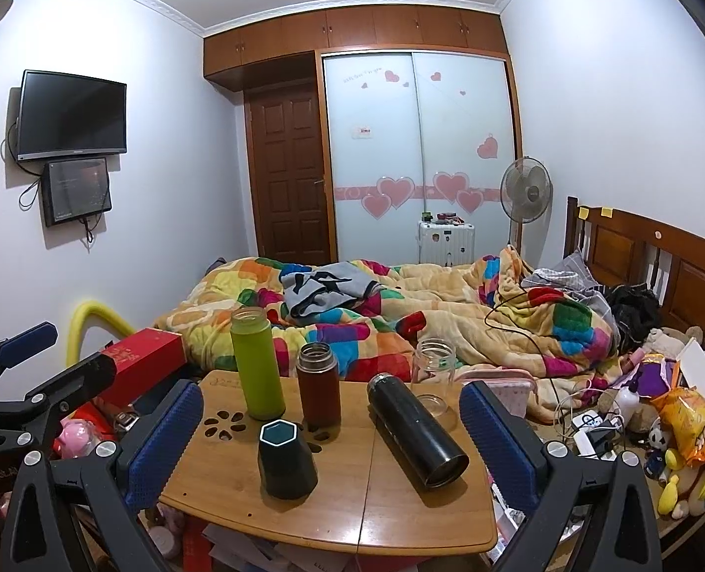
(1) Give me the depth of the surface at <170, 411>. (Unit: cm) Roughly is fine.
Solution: About 9 centimetres.
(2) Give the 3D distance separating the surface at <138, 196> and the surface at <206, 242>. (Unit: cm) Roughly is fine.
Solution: Around 88 centimetres.
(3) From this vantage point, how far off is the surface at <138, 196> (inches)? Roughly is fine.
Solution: Depth: 58 inches.
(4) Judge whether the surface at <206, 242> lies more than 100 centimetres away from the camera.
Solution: yes
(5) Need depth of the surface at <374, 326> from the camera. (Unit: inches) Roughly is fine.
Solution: Maybe 33 inches.
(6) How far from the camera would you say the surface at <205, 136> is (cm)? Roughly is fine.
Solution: Depth: 220 centimetres.
